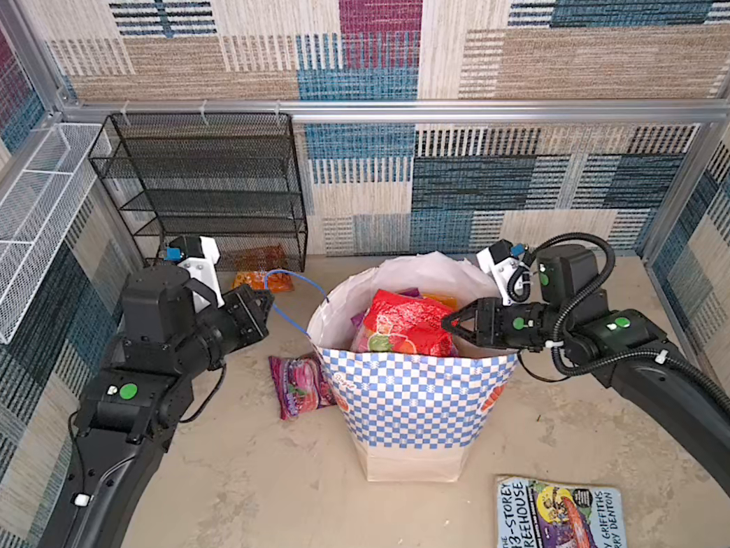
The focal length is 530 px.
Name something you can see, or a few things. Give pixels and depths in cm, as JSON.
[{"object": "orange snack bag", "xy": [274, 281], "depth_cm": 117.0}, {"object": "purple Fox's candy bag", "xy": [302, 387], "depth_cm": 98.2}, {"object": "black wire shelf rack", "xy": [233, 180], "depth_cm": 111.7}, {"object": "treehouse children's book", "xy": [542, 523], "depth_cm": 83.1}]
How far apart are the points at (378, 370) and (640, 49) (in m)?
0.72
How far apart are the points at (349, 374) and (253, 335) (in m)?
0.18
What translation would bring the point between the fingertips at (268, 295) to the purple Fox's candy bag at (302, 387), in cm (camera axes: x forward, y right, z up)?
27.1, 0.9, -16.2
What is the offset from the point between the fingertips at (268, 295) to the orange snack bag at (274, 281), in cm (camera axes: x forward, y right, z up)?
45.9, -7.8, 4.3
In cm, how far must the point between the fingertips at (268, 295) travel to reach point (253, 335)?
11.0
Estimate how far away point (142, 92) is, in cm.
94.9
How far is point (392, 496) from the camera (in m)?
0.88
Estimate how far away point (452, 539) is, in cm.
84.3
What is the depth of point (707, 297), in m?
1.08
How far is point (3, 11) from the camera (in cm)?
80.8
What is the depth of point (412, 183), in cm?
113.7
